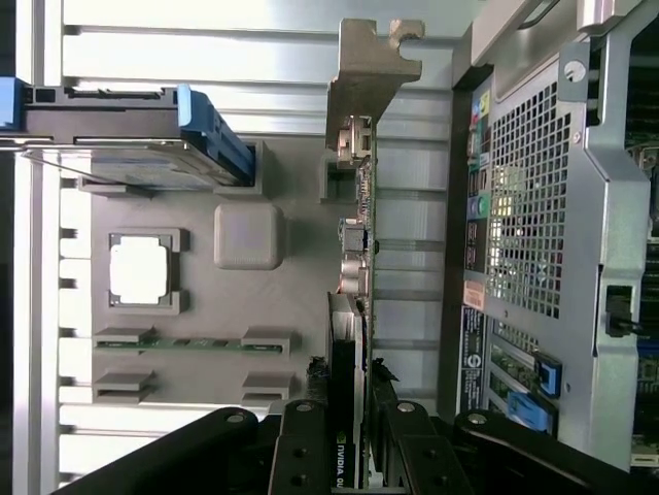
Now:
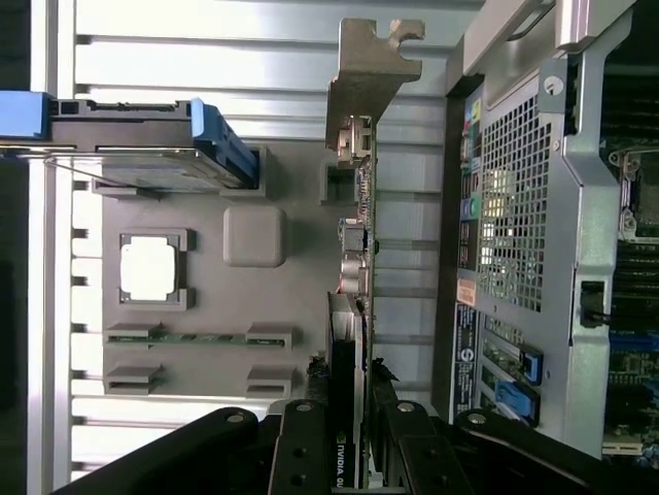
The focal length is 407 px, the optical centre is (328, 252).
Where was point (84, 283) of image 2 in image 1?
[73, 285]
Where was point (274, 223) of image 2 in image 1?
[270, 222]
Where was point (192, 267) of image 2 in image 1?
[185, 269]
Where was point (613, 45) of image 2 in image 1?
[640, 27]
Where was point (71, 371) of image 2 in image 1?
[59, 378]
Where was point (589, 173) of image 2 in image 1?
[615, 167]
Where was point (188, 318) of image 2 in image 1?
[182, 322]
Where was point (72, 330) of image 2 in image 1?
[60, 335]
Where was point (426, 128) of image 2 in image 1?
[431, 123]
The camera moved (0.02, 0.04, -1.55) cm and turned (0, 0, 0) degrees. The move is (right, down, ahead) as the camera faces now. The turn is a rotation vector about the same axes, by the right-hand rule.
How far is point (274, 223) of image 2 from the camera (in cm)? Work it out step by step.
Match in image 1: (270, 222)
Lens distortion: small
Without the rotation = (270, 222) rotated by (0, 0, 0) degrees = (270, 222)
Shift in x = 270 - 274 = -4 px, too small to triangulate
Estimated depth ≈ 19.1 cm
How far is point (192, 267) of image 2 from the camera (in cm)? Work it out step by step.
Match in image 1: (185, 269)
Lens distortion: small
Without the rotation = (185, 269) rotated by (0, 0, 0) degrees = (185, 269)
Shift in x = 185 - 192 = -7 px, too small to triangulate
Estimated depth ≈ 33.2 cm
